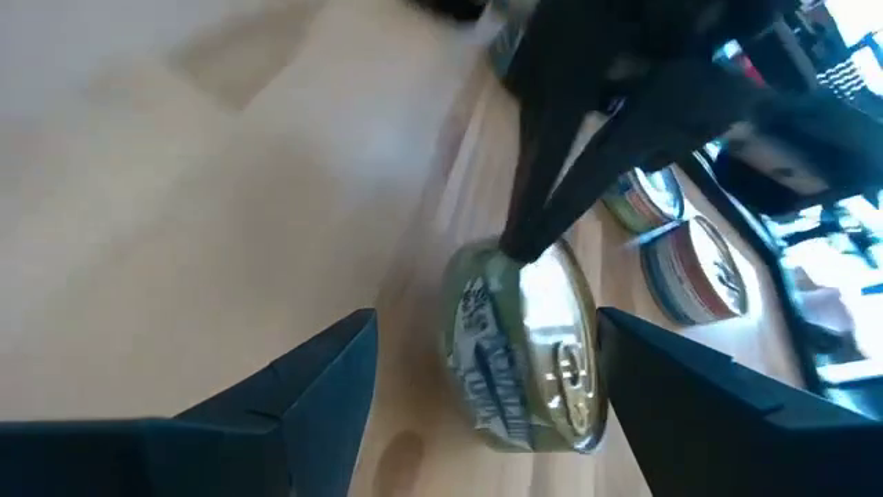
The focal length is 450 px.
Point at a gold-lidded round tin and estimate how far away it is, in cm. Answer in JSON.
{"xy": [519, 308], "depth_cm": 13.4}
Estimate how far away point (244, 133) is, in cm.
17.1
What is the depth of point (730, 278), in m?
0.35
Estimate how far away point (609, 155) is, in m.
0.14
